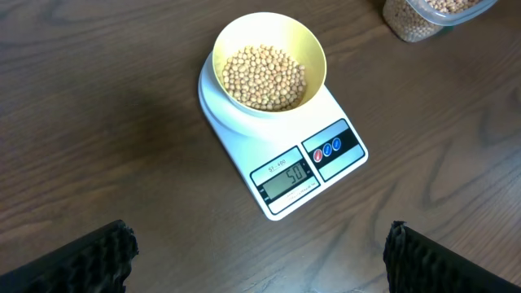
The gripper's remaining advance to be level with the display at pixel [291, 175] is 19.0 centimetres.
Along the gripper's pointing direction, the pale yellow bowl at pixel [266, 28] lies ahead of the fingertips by 26.1 centimetres.
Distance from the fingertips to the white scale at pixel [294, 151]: 22.2 centimetres.
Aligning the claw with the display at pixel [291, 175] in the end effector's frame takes 3.4 centimetres right and 9.3 centimetres down.
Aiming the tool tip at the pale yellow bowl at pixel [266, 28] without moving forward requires 0.4 centimetres right and 6.0 centimetres up.
